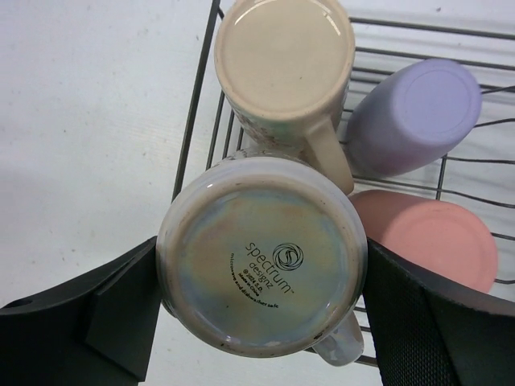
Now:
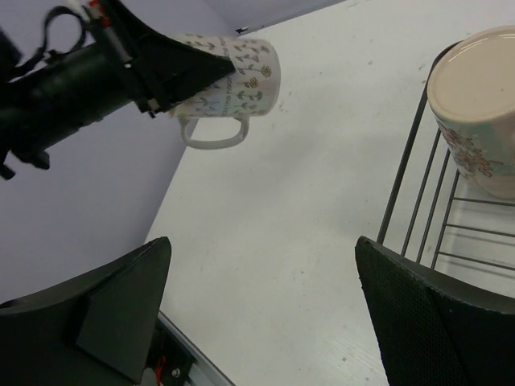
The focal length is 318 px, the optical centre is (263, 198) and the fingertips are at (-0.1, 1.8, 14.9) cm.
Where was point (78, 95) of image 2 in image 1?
out of view
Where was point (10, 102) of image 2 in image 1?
out of view
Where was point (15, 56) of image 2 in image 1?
out of view
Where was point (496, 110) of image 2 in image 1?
[294, 108]
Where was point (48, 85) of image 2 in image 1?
out of view
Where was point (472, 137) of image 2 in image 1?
[267, 128]
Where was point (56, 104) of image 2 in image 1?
out of view
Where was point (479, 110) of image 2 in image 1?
[277, 104]
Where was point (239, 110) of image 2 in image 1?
out of view
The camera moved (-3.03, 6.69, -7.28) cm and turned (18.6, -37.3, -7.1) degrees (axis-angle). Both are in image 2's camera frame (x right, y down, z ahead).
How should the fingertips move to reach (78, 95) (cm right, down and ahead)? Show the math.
Same point in image 1: out of view, so can't triangulate
Depth ≈ 25.8 cm
Right of the camera ≈ -15.3 cm
Down from the camera ≈ -8.5 cm
From the fingertips = (right, down, depth) − fingertips = (-15.3, -8.5, 25.8) − (-0.1, 1.8, 14.9) = (-15.2, -10.3, 10.9) cm
Between the fingers? no
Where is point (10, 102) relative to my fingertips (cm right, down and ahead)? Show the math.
Same point in image 1: out of view, so can't triangulate
Depth ≈ 24.7 cm
Right of the camera ≈ -20.0 cm
Down from the camera ≈ -7.6 cm
From the fingertips = (right, down, depth) − fingertips = (-20.0, -7.6, 24.7) − (-0.1, 1.8, 14.9) = (-19.9, -9.4, 9.8) cm
Between the fingers? no
